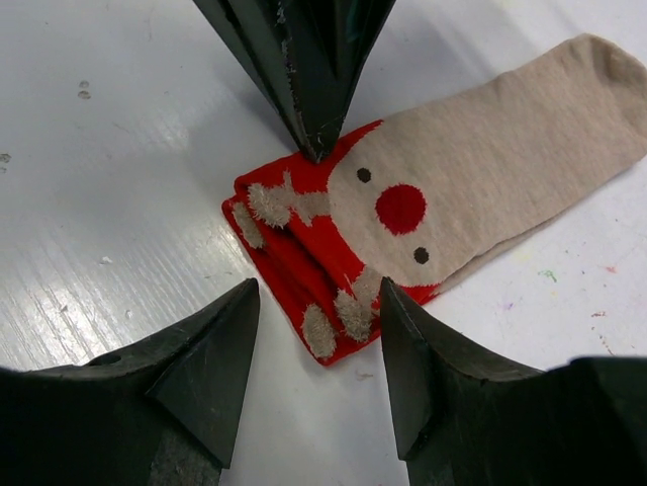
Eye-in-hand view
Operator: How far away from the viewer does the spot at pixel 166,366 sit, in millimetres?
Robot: 72 millimetres.
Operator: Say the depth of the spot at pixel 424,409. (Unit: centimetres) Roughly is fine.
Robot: 7 centimetres.
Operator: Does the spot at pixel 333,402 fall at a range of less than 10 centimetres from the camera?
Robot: No.
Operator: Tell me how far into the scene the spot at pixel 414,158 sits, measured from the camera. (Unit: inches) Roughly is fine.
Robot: 8 inches.
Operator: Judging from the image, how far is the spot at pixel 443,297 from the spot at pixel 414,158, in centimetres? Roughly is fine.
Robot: 7 centimetres.
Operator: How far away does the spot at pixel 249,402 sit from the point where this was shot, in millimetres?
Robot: 144 millimetres.
